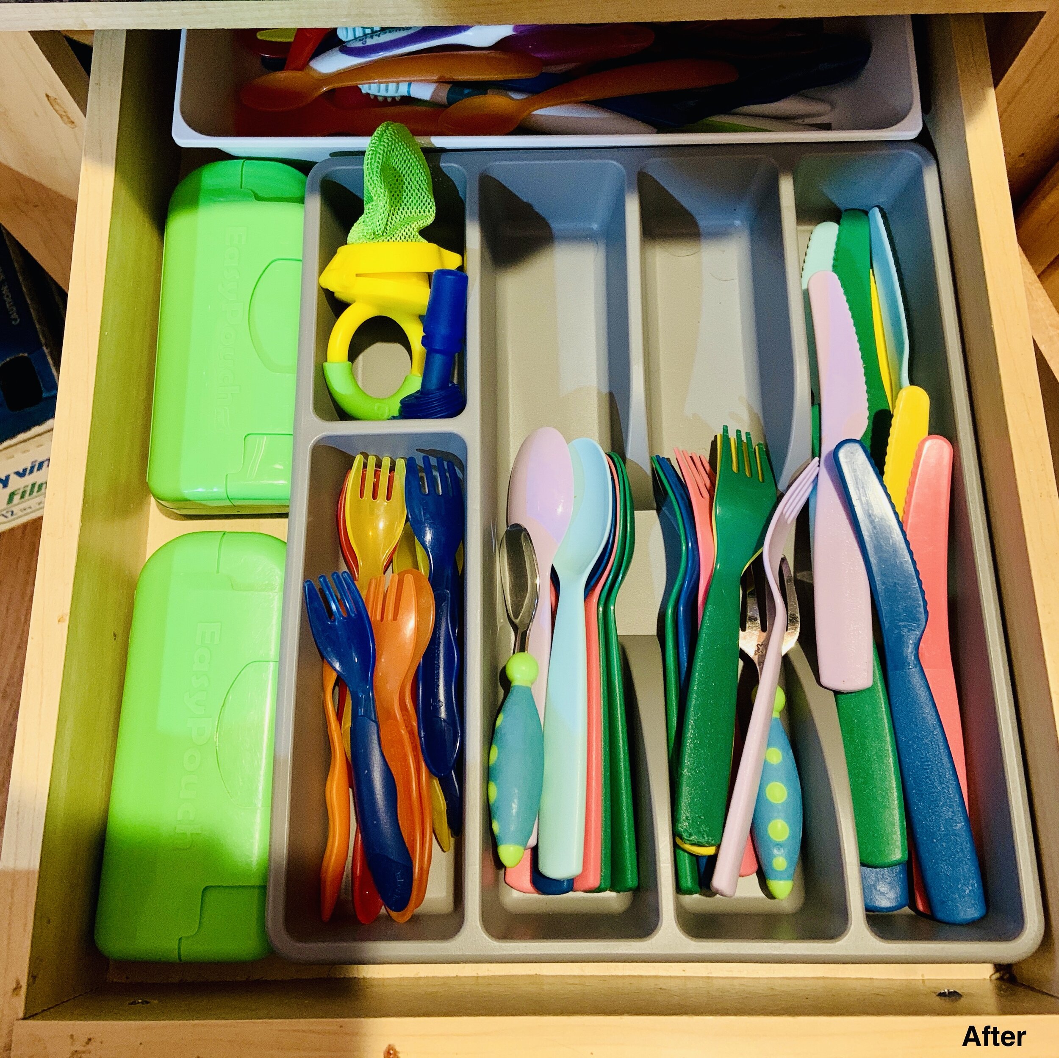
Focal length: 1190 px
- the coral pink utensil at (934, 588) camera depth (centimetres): 41.0
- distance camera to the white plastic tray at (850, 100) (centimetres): 46.0
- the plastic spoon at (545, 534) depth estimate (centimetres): 42.9
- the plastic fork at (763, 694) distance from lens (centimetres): 39.5
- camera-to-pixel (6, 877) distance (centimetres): 37.1
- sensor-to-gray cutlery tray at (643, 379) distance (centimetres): 43.8
